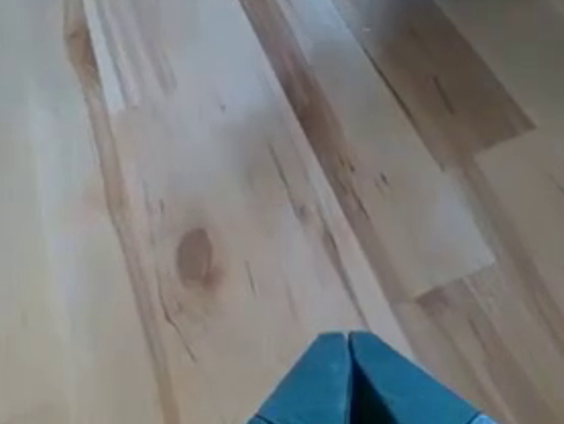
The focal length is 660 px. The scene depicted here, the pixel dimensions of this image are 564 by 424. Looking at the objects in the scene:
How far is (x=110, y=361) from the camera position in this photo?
0.865 feet

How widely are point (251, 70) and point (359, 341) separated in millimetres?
261

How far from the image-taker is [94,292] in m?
0.286

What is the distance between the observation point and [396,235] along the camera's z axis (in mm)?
263

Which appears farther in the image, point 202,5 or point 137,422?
point 202,5

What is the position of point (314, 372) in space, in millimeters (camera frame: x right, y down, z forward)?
(4, 21, 87)

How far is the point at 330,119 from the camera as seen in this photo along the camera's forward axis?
30.8 centimetres

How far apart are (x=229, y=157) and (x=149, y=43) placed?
107 millimetres

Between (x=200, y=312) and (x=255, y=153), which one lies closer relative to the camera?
(x=200, y=312)

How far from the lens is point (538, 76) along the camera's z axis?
291mm

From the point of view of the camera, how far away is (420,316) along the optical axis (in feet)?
0.789

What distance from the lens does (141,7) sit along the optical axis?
39.9cm

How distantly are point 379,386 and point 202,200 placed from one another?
0.224 meters

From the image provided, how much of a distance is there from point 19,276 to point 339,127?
0.529 ft

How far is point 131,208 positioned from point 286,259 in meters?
0.084

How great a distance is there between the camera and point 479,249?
0.820 feet

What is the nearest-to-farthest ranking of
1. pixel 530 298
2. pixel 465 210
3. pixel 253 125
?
pixel 530 298 → pixel 465 210 → pixel 253 125

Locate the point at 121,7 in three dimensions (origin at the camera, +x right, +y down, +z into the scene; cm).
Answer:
(-9.7, -12.3, 40.4)

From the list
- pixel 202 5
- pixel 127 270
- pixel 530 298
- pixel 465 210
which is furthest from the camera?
pixel 202 5

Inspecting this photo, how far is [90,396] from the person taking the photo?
0.257m

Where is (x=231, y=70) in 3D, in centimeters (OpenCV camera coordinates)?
(-2.6, -7.3, 34.6)

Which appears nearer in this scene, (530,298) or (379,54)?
(530,298)

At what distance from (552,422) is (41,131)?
0.934 feet
